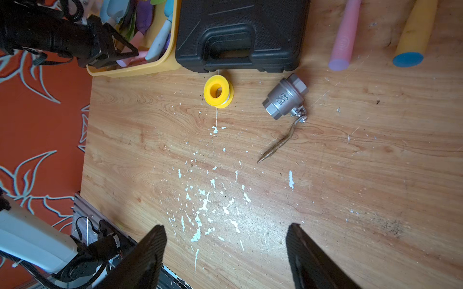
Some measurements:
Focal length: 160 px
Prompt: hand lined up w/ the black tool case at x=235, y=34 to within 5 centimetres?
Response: No.

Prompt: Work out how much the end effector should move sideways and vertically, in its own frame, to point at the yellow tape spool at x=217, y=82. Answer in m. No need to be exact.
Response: The alignment correction needed for the yellow tape spool at x=217, y=82 in the gripper's own frame is 0.02 metres left and 0.04 metres up.

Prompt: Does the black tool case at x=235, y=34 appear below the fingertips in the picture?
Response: No.

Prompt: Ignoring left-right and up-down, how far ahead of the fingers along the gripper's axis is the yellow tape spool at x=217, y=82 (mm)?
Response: Still 276 millimetres.

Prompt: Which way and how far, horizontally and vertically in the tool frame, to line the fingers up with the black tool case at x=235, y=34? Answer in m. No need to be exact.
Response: The alignment correction needed for the black tool case at x=235, y=34 in the gripper's own frame is 0.01 metres right and 0.12 metres up.

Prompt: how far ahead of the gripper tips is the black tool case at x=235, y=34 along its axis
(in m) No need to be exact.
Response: 0.25 metres more.

